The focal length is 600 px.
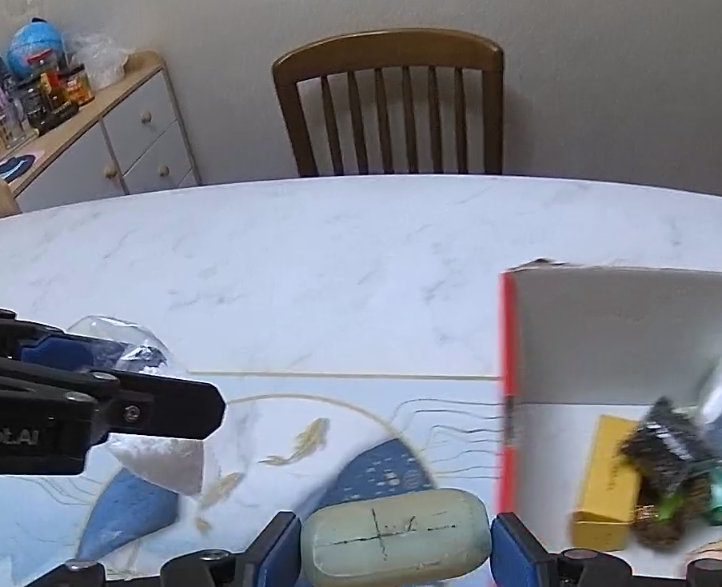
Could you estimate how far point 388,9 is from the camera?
1137mm

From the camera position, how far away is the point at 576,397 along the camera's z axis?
0.37 metres

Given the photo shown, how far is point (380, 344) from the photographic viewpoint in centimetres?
45.0

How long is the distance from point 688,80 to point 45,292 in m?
1.25

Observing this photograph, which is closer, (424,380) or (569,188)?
(424,380)

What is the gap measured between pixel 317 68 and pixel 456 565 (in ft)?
3.68

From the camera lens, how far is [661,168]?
1.24m

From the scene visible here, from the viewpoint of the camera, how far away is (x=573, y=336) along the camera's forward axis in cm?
33.9

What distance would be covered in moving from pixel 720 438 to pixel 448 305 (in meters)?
0.24

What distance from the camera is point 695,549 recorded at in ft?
0.90

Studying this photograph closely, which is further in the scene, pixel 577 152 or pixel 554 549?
pixel 577 152

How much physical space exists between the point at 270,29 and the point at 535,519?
45.93 inches

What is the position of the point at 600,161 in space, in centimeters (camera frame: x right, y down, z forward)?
(53.6, -31.5, 126.6)

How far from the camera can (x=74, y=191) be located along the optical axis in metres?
0.97

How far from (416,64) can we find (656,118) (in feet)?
1.79

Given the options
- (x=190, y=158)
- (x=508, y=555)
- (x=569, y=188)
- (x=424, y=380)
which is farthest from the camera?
(x=190, y=158)

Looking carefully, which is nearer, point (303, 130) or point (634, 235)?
point (634, 235)

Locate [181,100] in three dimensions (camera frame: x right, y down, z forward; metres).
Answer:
(-0.423, -0.466, 1.328)

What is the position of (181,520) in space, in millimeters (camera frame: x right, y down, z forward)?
(-116, 141, 350)

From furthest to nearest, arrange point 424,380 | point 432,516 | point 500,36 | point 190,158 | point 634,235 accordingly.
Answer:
point 190,158 → point 500,36 → point 634,235 → point 424,380 → point 432,516

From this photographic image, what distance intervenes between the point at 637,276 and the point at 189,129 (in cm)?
126.8

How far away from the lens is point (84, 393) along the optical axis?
0.449 feet

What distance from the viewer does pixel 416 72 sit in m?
1.14
